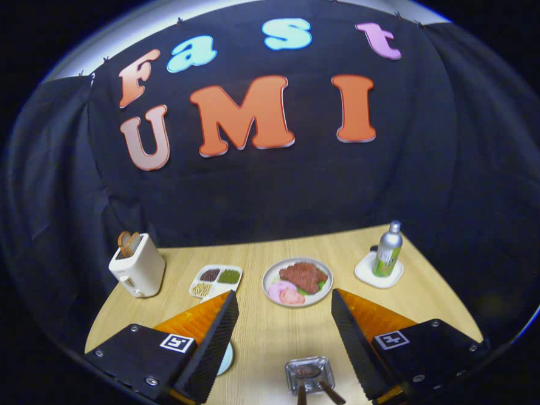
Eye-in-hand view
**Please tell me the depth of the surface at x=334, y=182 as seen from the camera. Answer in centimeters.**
That's 72.3 centimeters.

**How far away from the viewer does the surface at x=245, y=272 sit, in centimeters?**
That's 62.9 centimeters.

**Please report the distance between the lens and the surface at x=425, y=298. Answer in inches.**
13.8 inches or so.

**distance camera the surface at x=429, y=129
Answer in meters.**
0.556 meters from the camera.

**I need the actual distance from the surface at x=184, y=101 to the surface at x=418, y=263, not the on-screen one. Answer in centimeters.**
That's roughly 106.8 centimeters.

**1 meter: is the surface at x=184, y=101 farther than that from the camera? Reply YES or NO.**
NO

